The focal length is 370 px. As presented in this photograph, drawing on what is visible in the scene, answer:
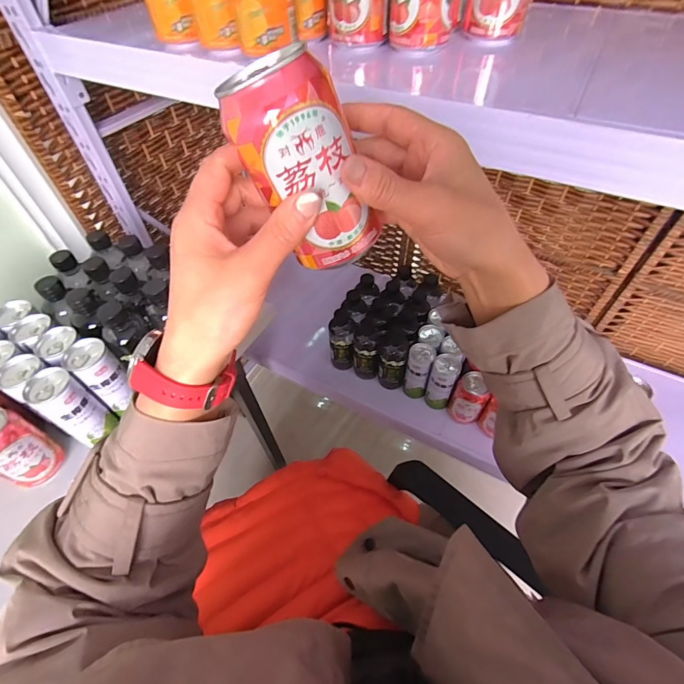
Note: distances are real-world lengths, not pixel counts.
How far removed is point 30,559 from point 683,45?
3.178ft

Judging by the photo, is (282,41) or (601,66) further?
(601,66)

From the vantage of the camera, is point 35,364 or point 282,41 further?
point 35,364

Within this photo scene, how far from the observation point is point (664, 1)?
1.766ft

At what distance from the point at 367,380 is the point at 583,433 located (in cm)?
59.6

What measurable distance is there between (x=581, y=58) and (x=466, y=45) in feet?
1.041

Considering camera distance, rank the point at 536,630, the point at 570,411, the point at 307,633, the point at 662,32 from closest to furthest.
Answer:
the point at 536,630, the point at 307,633, the point at 570,411, the point at 662,32

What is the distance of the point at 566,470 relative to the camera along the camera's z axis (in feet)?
0.965

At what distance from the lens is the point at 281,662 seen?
7.67 inches

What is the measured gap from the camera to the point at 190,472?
0.824 feet

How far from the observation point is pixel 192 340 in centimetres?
21.7

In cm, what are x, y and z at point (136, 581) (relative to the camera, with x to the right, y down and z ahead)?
(-13.2, 15.4, 24.0)

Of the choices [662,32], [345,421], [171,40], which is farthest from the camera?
[345,421]

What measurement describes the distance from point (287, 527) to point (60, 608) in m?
0.422

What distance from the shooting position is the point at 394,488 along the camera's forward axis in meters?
0.675

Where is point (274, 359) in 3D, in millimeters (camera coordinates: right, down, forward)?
(-165, 41, 908)

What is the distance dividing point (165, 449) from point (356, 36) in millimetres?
463

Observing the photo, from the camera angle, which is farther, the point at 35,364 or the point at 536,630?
the point at 35,364

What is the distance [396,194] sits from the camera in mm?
212

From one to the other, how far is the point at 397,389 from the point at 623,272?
0.533m

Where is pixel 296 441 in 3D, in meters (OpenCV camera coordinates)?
(-0.161, 0.350, 1.311)

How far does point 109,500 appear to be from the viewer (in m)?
0.238

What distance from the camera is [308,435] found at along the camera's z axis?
1314mm
